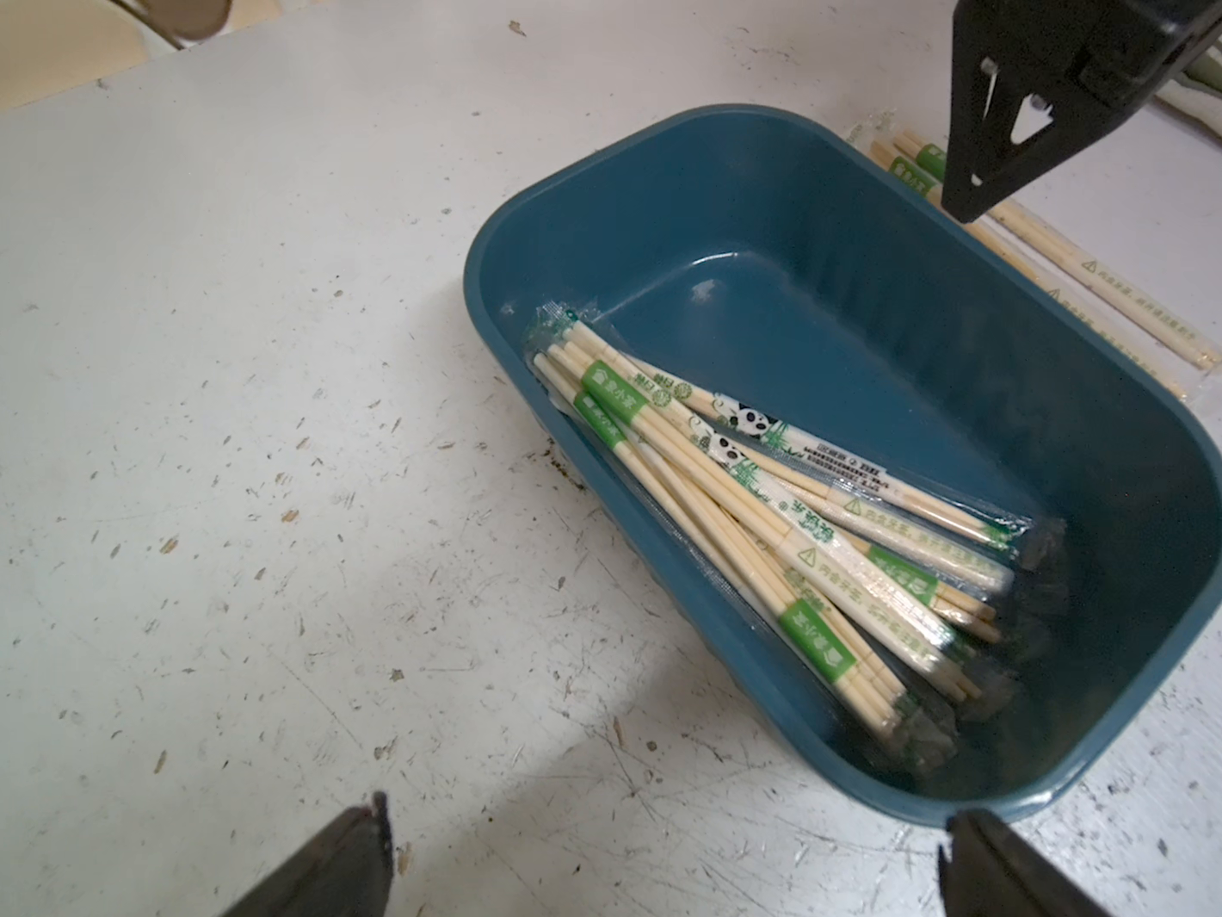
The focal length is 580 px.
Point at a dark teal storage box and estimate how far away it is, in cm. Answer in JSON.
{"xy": [749, 249], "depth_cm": 30.0}
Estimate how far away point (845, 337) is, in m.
0.279
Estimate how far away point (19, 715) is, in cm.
20.0
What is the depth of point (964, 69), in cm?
21.4
